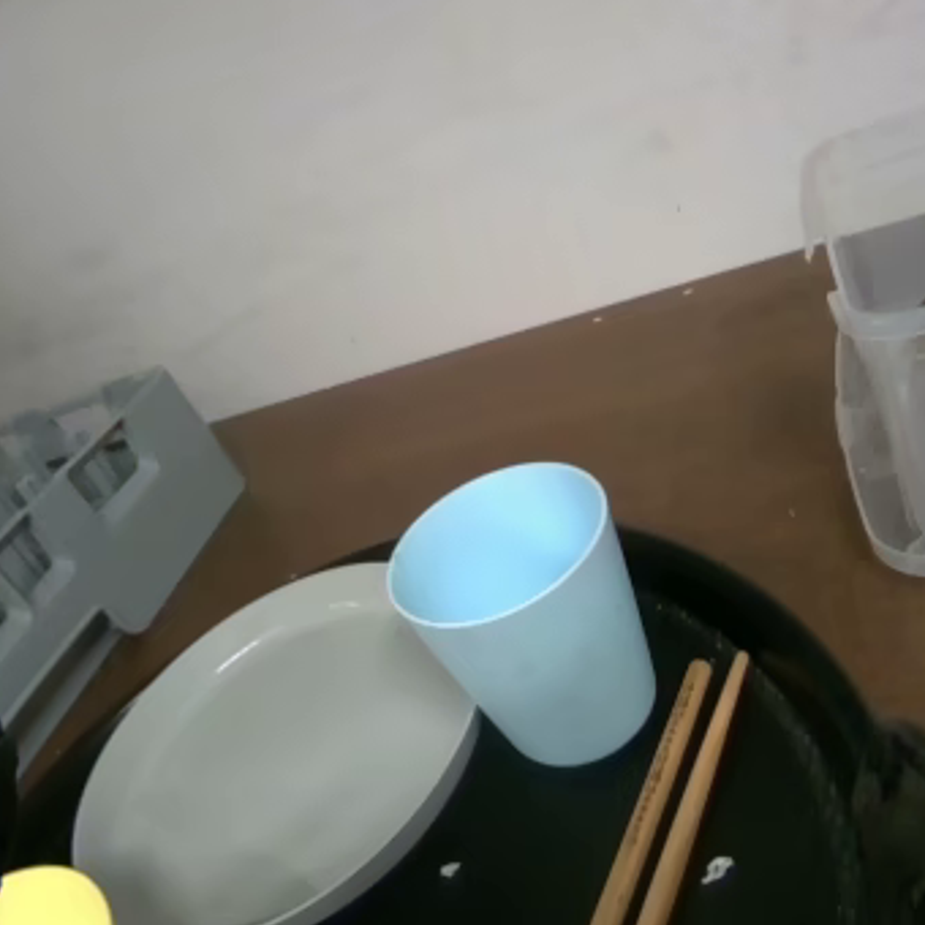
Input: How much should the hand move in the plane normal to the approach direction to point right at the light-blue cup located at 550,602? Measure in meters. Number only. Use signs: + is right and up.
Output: (0.034, -0.078)
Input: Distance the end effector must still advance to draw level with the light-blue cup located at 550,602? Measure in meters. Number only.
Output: 0.141
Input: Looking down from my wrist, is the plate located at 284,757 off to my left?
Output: yes
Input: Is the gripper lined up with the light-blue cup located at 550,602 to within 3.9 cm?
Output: no
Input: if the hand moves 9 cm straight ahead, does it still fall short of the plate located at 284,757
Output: yes
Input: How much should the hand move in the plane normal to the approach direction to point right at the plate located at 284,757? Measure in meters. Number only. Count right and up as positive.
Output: (-0.063, -0.207)
